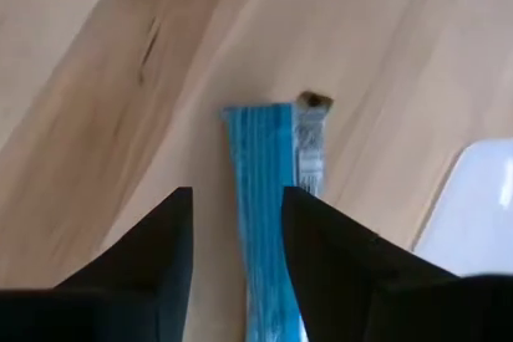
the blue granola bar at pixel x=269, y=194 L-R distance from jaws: right by 0.013 m
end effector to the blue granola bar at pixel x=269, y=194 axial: 0.026 m
